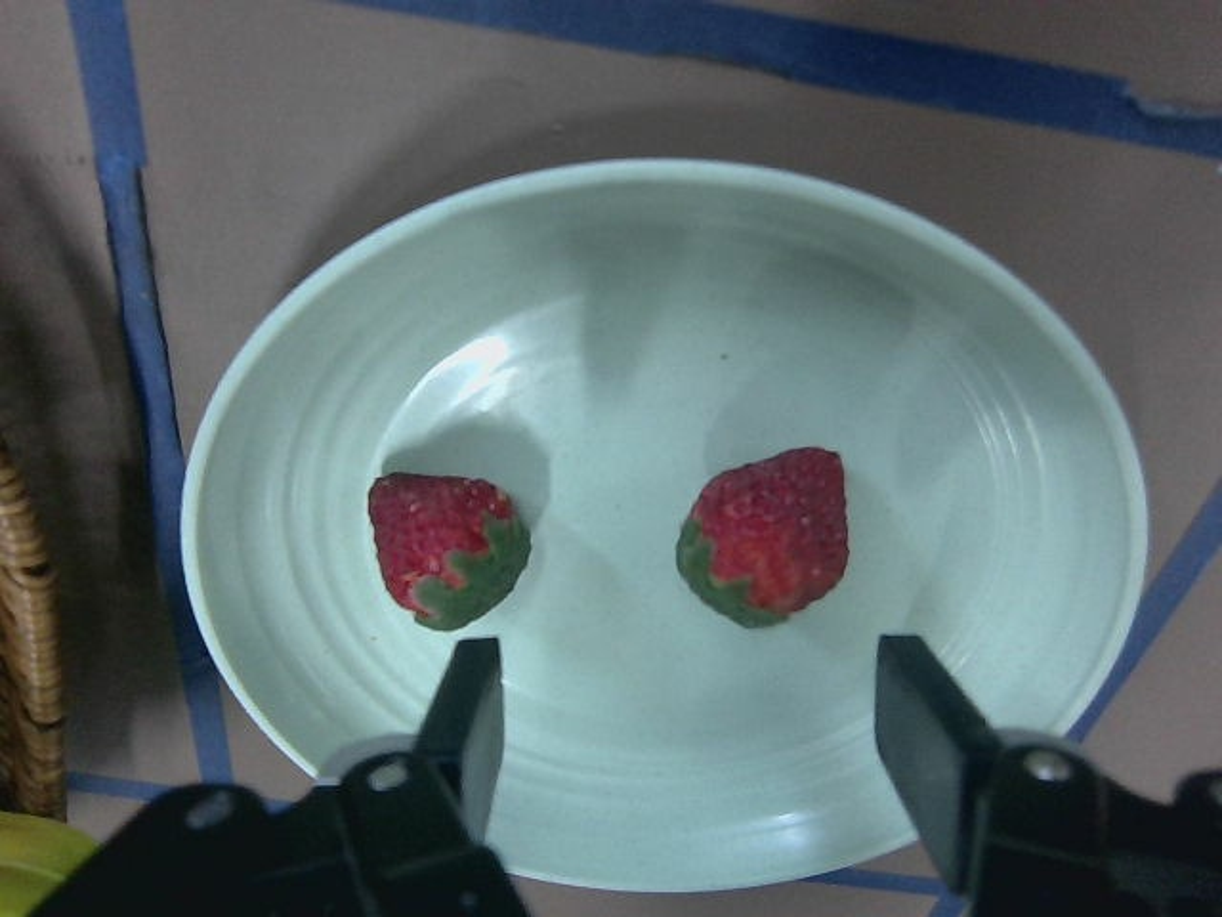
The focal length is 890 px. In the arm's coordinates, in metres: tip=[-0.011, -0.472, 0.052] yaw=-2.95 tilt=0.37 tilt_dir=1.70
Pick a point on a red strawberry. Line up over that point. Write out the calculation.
Red strawberry: pixel (760, 553)
Spot straight below the gripper: (688, 560)
Offset right in the image ≈ 0.015 m
Offset up in the image ≈ 0.007 m
Image right, in the arm's axes = (cos(yaw), sin(yaw)) = (cos(-2.95), sin(-2.95)) = (-0.982, -0.190)
Image up, in the arm's axes = (-sin(yaw), cos(yaw)) = (0.190, -0.982)
Move = offset right × image right + offset up × image up = 0.015 × (-0.982, -0.190) + 0.007 × (0.190, -0.982) = (-0.013, -0.010) m
Goal = tip + move = (-0.011, -0.472) + (-0.013, -0.010) = (-0.024, -0.482) m
Length of the move = √((-0.013)² + (-0.010)²) = 0.016 m
Lined up before the move (within 0.02 m)? 0.016 < 0.02, so yes
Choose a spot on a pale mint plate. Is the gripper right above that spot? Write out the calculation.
Pale mint plate: pixel (600, 335)
Spot straight below the gripper: (688, 560)
Offset right in the image ≈ -0.017 m
Offset up in the image ≈ 0.046 m
Image right, in the arm's axes = (cos(yaw), sin(yaw)) = (cos(-2.95), sin(-2.95)) = (-0.982, -0.190)
Image up, in the arm's axes = (-sin(yaw), cos(yaw)) = (0.190, -0.982)
Move = offset right × image right + offset up × image up = -0.017 × (-0.982, -0.190) + 0.046 × (0.190, -0.982) = (0.025, -0.042) m
Goal = tip + move = (-0.011, -0.472) + (0.025, -0.042) = (0.014, -0.514) m
Length of the move = √(0.025² + (-0.042)²) = 0.049 m
Lined up (within 0.02 m)? 0.049 ≥ 0.02, so no
